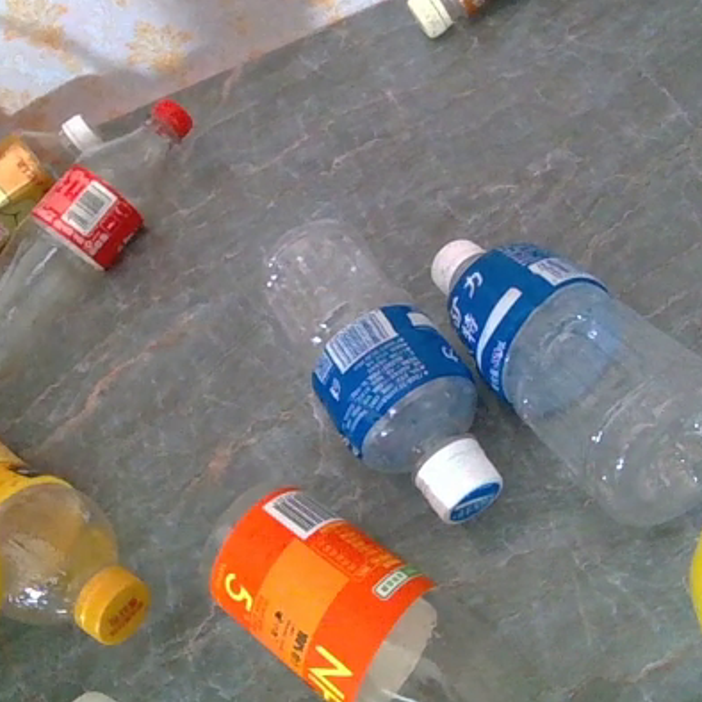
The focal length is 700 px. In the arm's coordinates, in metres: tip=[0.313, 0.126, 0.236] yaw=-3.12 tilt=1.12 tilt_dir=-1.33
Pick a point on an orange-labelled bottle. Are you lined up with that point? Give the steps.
Orange-labelled bottle: at (328, 595)
Spot straight below the gripper: (590, 691)
Gap right in the picture ≈ -0.079 m
Gap up in the picture ≈ 0.030 m
Picture right, in the arm's axes = (cos(yaw), sin(yaw)) = (cos(-3.12), sin(-3.12)) = (-1.000, -0.022)
Picture up, in the arm's axes = (-sin(yaw), cos(yaw)) = (0.022, -1.000)
Move = gap right × picture right + gap up × picture up = -0.079 × (-1.000, -0.022) + 0.030 × (0.022, -1.000) = (0.080, -0.028) m
New position = tip + move = (0.313, 0.126) + (0.080, -0.028) = (0.393, 0.098) m
Distance to move = √(0.080² + (-0.028)²) = 0.085 m
Lined up (within 0.02 m)? 0.085 ≥ 0.02, so no
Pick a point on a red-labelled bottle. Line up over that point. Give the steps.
Red-labelled bottle: at (79, 221)
Spot straight below the gripper: (590, 691)
Gap right in the picture ≈ -0.263 m
Gap up in the picture ≈ 0.275 m
Picture right, in the arm's axes = (cos(yaw), sin(yaw)) = (cos(-3.12), sin(-3.12)) = (-1.000, -0.022)
Picture up, in the arm's axes = (-sin(yaw), cos(yaw)) = (0.022, -1.000)
Move = gap right × picture right + gap up × picture up = -0.263 × (-1.000, -0.022) + 0.275 × (0.022, -1.000) = (0.269, -0.269) m
New position = tip + move = (0.313, 0.126) + (0.269, -0.269) = (0.582, -0.143) m
Distance to move = √(0.269² + (-0.269)²) = 0.380 m
Lined up already (within 0.02 m)? 0.380 ≥ 0.02, so no
